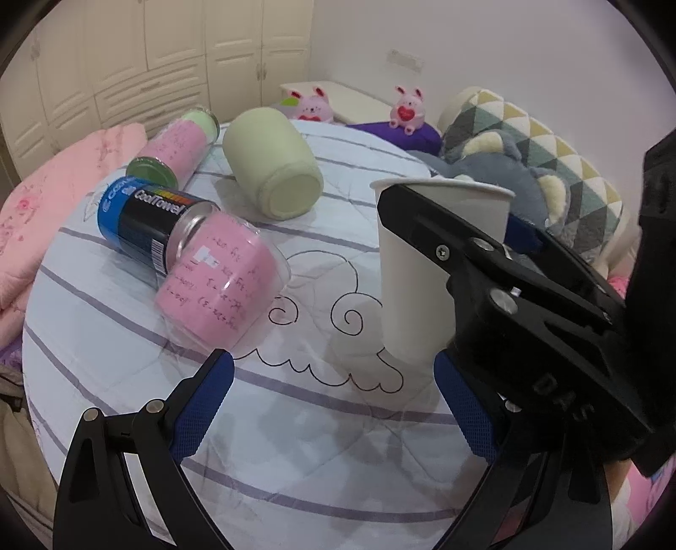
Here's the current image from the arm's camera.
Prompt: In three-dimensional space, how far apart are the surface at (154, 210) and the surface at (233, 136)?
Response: about 113mm

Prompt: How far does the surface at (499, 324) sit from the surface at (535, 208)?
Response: about 723mm

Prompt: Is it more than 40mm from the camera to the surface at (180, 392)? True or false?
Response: true

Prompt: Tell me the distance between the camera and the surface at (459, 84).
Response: about 792mm

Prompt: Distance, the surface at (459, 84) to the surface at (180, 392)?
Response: about 1288mm

